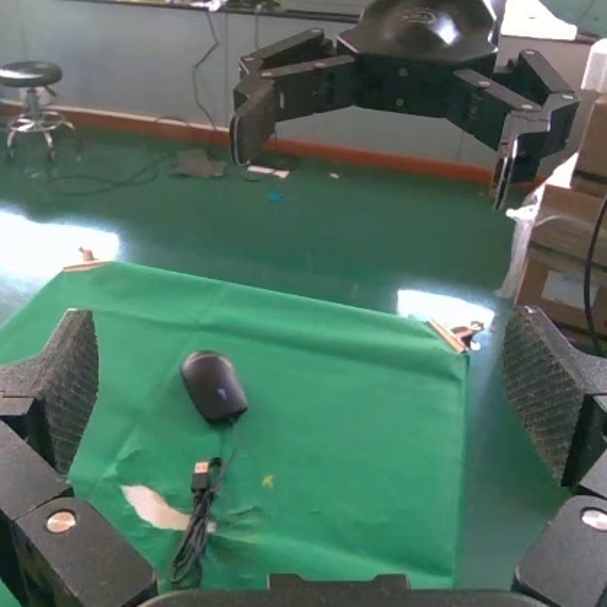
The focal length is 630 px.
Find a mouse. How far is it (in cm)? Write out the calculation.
Pixel: (208, 372)
Opposite edges: (200, 352), (228, 422)
Size in the image = sqrt((228 - 200)^2 + (422 - 352)^2) = 75 px
True size ≈ 8.5 cm
Distance from the camera = focal length * true size / size in the image = 630 * 8.5 / 75 = 71.4 cm
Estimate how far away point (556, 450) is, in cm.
12.7
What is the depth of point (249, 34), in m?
2.129
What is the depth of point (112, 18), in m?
2.309
